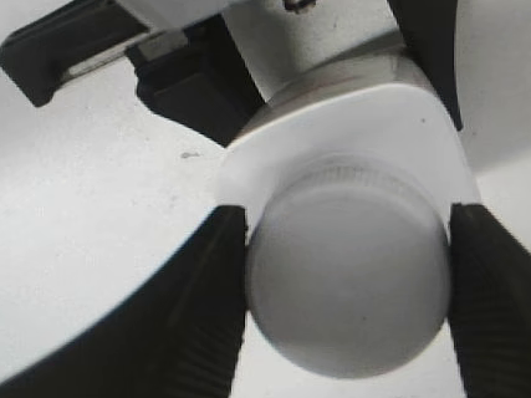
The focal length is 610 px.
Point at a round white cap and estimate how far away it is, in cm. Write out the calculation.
Position in the image: (347, 277)
Opposite edges: (248, 269), (449, 269)
Size in pixels = 449 - 248 = 201 px
Real size ≈ 3.5 cm
Distance from the camera = focal length · real size / size in pixels = 610 · 3.5 / 201 = 10.6 cm
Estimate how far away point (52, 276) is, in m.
0.26
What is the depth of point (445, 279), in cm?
10.6
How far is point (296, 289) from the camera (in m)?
0.10
